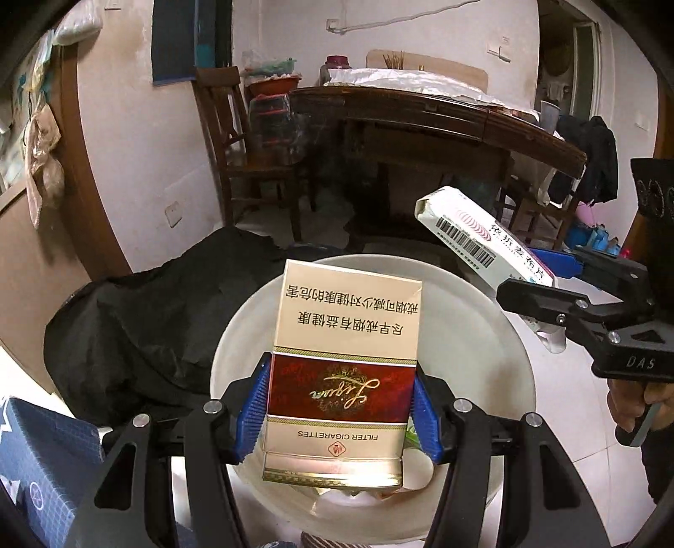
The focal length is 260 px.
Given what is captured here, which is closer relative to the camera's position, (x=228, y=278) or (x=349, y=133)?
(x=349, y=133)

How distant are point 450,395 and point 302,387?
53 millimetres

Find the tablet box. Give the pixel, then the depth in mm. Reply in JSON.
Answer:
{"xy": [476, 238], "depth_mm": 119}

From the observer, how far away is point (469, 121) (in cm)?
40.8

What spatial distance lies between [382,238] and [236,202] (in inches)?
30.51

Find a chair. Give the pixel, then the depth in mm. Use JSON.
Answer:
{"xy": [235, 139], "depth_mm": 1128}

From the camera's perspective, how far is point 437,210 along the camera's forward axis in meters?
0.127

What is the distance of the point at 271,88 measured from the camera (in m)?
1.106

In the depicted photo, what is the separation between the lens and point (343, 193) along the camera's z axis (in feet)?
4.894

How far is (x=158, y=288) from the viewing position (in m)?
0.697

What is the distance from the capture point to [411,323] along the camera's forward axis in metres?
0.094

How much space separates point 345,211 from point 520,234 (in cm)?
100.0

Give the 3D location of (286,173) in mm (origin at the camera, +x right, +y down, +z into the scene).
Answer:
(-221, -496, 1045)

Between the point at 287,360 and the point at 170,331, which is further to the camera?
the point at 170,331

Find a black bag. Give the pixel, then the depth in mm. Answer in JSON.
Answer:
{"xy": [151, 321], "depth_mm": 594}

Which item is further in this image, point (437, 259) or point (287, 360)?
point (437, 259)

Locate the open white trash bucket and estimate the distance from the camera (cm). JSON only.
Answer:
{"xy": [476, 333], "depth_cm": 22.4}

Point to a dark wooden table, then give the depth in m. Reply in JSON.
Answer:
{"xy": [442, 122], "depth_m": 0.428}

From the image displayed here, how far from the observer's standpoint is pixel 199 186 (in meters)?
1.044

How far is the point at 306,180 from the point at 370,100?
3.511 feet

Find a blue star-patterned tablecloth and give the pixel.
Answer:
(41,455)

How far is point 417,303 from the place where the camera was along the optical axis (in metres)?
0.096

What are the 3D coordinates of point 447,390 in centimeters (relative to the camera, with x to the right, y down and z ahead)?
(4.0, 3.8, 8.2)
